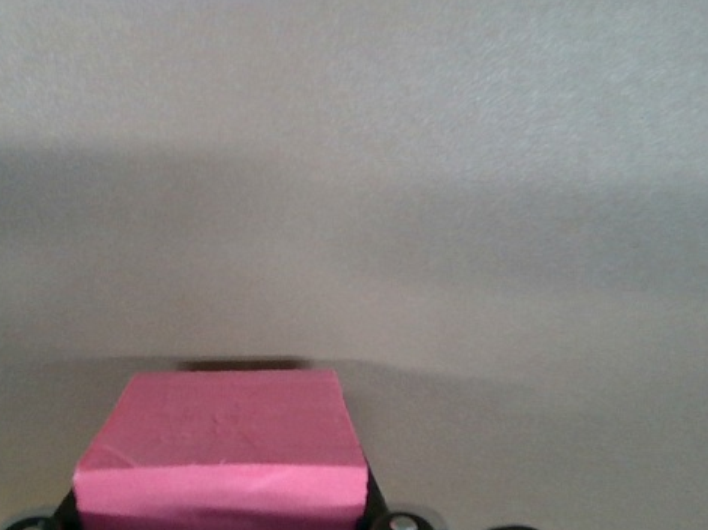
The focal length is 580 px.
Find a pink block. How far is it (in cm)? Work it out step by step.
Location: (221, 481)
Edges: (75, 491), (366, 491)
Apparent size = 366 - 75 = 291 px
Actual size ≈ 5.7 cm
Distance = focal length * actual size / apparent size = 580 * 5.7 / 291 = 11.4 cm
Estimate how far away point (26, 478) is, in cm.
19.9
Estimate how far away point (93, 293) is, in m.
0.185
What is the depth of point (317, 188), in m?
0.177
